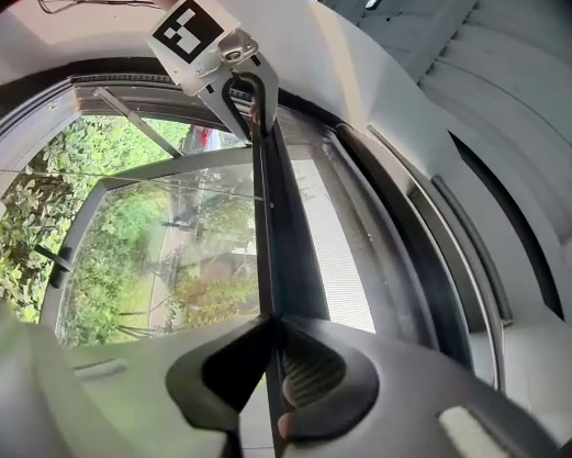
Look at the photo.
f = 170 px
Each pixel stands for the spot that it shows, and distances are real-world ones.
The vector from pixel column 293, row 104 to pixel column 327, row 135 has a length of 13 cm.
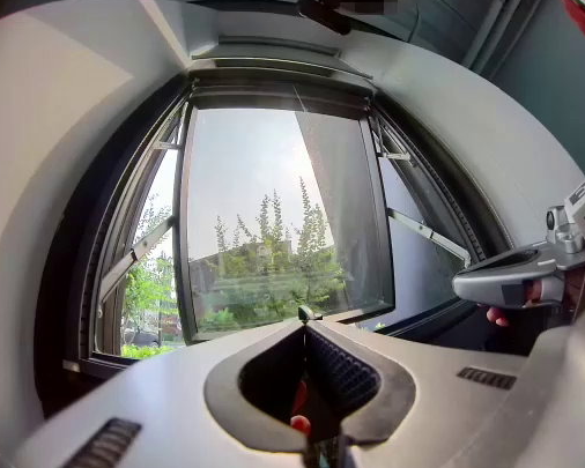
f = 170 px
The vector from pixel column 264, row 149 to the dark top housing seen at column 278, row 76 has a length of 27 cm.
